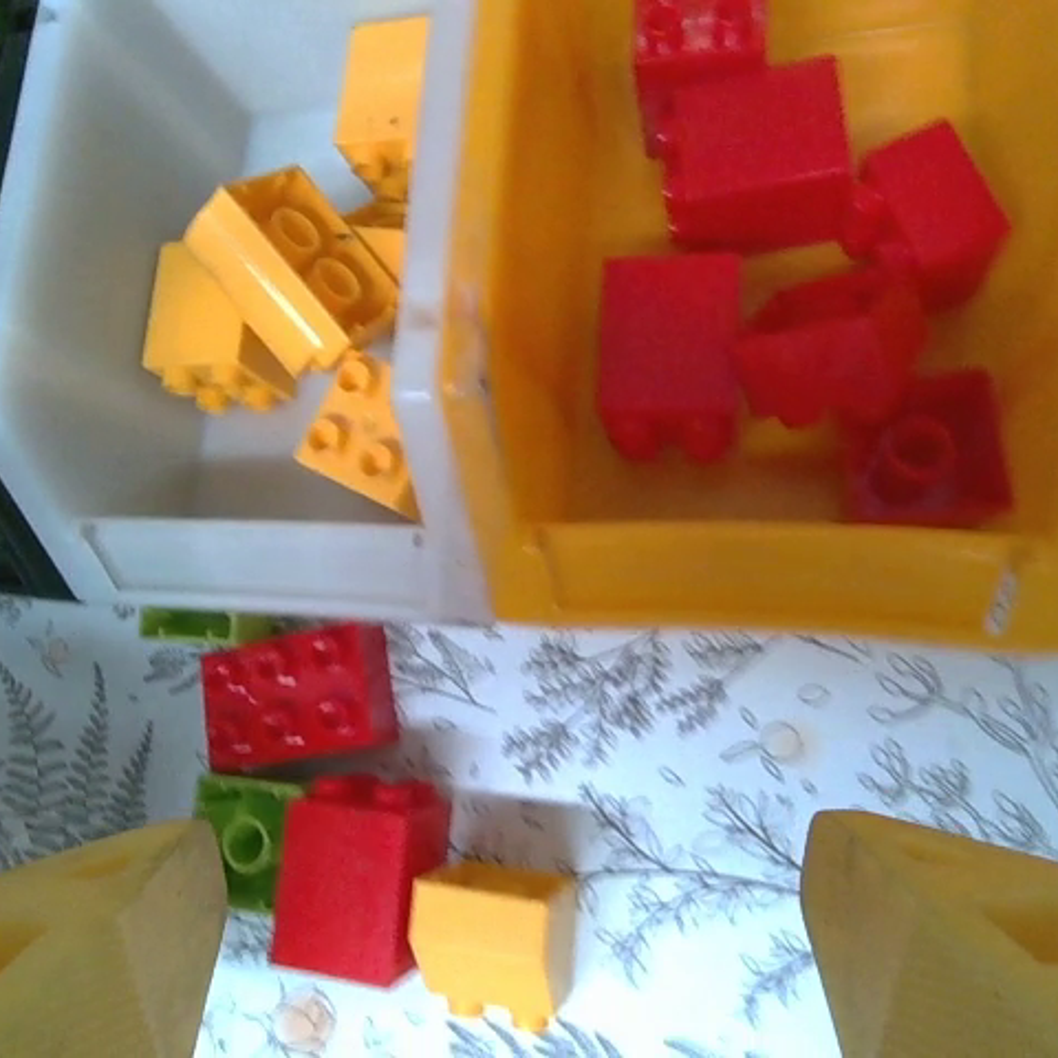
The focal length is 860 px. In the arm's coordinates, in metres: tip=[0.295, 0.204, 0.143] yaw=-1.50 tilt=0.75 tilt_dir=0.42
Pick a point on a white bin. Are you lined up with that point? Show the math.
White bin: pixel (256, 569)
Going straight down, the gripper lands at: (669, 794)
Gap right in the image ≈ -0.092 m
Gap up in the image ≈ 0.056 m
Image right, in the arm's axes = (cos(yaw), sin(yaw)) = (cos(-1.50), sin(-1.50)) = (0.071, -0.997)
Image up, in the arm's axes = (-sin(yaw), cos(yaw)) = (0.997, 0.071)
Move = gap right × image right + gap up × image up = -0.092 × (0.071, -0.997) + 0.056 × (0.997, 0.071) = (0.049, 0.096) m
Goal = tip + move = (0.295, 0.204) + (0.049, 0.096) = (0.344, 0.300) m
Length of the move = √(0.049² + 0.096²) = 0.108 m
Lined up (within 0.02 m)? 0.108 ≥ 0.02, so no
